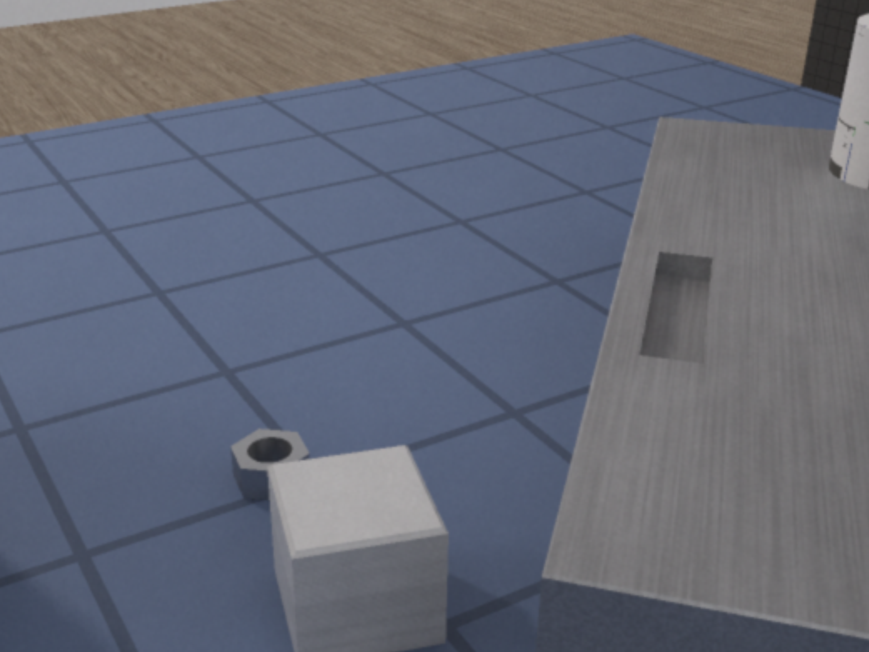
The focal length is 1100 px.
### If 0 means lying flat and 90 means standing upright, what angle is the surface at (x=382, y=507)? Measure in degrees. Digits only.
0

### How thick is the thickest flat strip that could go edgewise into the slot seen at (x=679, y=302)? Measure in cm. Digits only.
1.2

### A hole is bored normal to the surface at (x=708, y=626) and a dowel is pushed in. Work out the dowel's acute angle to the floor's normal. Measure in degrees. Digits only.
90

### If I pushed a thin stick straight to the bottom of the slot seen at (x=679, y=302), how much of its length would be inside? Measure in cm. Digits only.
0.5

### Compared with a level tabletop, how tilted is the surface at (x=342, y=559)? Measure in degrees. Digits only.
89

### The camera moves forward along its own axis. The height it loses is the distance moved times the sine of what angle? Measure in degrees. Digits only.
28

